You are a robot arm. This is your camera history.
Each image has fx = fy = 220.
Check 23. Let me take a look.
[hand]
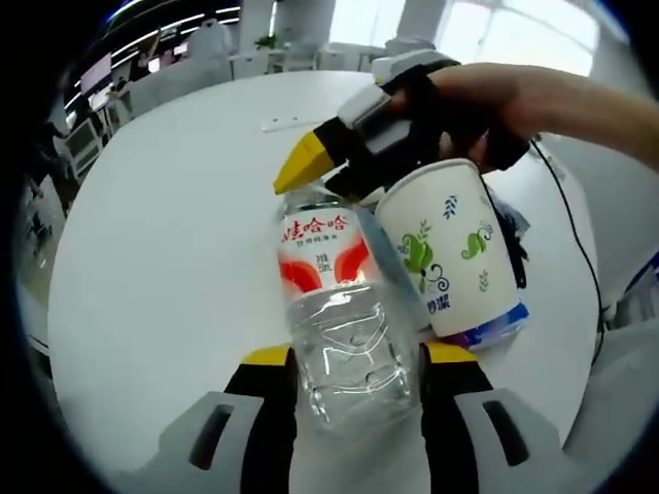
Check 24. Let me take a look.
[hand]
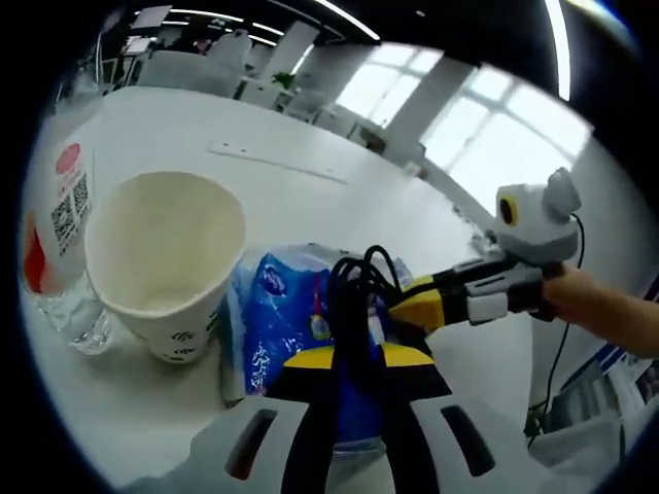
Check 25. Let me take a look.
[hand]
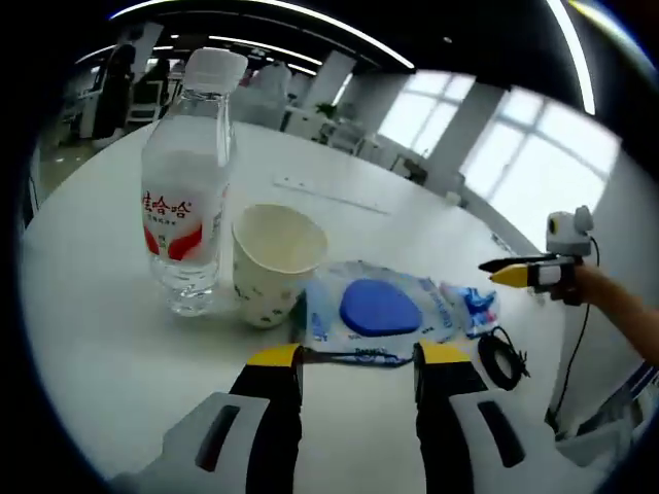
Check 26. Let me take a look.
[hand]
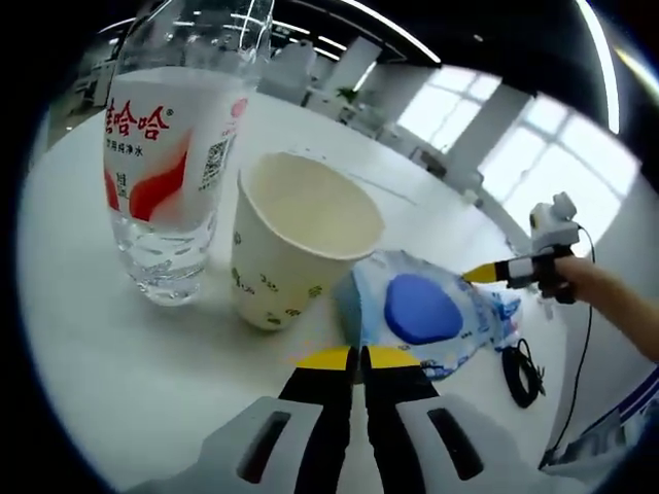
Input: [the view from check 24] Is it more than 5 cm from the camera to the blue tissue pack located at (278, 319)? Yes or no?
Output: yes
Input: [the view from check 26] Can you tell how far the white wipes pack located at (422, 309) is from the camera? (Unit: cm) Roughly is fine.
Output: Roughly 19 cm from the viewpoint.
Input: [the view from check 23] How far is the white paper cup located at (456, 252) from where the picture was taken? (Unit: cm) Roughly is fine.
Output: Its depth is about 9 cm.
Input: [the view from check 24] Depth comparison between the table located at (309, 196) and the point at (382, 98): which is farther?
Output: It would be the point at (382, 98).
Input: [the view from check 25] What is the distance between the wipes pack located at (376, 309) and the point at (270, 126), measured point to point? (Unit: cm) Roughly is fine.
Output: Roughly 99 cm in a straight line.
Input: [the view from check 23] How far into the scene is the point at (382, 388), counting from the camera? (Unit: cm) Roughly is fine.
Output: The depth is 8 cm.
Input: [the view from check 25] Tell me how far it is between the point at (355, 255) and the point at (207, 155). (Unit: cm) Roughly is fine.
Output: It's about 25 cm.
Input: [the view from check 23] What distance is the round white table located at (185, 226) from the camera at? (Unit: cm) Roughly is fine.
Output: The round white table located at (185, 226) sits about 16 cm away.
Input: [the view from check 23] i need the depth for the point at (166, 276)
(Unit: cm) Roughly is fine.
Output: The point at (166, 276) sits about 13 cm away.
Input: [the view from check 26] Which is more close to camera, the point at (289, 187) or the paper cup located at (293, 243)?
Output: Going with the paper cup located at (293, 243).
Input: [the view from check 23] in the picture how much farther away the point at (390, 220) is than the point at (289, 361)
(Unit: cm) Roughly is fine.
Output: 3 cm farther.
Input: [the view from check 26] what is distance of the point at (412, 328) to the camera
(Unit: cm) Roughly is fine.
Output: Somewhere near 16 cm.
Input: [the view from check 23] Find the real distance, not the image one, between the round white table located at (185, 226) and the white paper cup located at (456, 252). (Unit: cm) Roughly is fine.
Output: Around 21 cm, point to point.
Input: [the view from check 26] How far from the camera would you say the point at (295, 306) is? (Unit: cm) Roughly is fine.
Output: Depth: 9 cm.
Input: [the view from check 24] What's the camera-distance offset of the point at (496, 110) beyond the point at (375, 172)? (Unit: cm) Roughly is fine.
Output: Approximately 101 cm.
